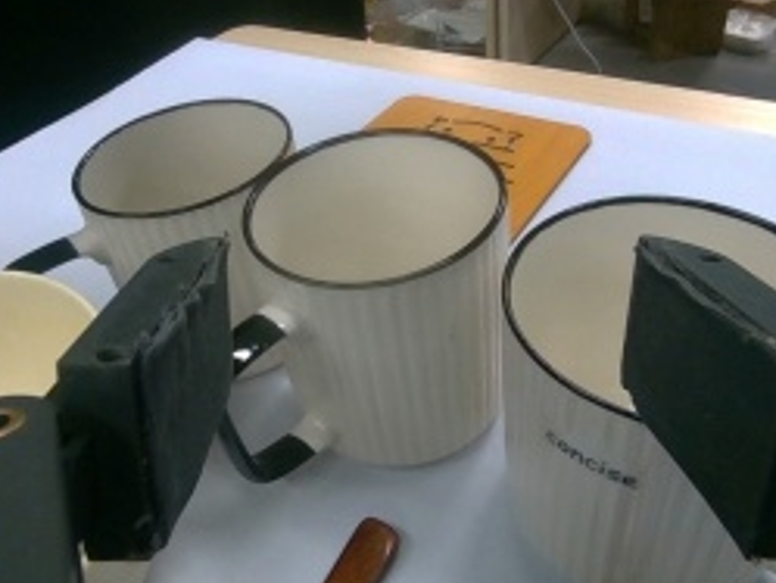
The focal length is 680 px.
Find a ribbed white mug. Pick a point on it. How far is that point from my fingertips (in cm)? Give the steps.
Where the fingertips would meet: pixel (420, 286), depth ≈ 11.2 cm
Ribbed white mug: pixel (375, 216), depth ≈ 26.9 cm
Forward = object depth - fingertip depth = 26.9 - 11.2 = 15.7 cm
Right of the fingertips ≈ -0.5 cm
Down from the fingertips ≈ -1.6 cm
Straight-line distance = sqrt(forward^2 + right^2 + down^2) = sqrt(15.7^2 + (-0.5)^2 + (-1.6)^2) = 15.8 cm
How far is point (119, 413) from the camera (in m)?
0.070
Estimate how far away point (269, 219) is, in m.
0.237
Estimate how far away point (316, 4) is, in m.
1.605
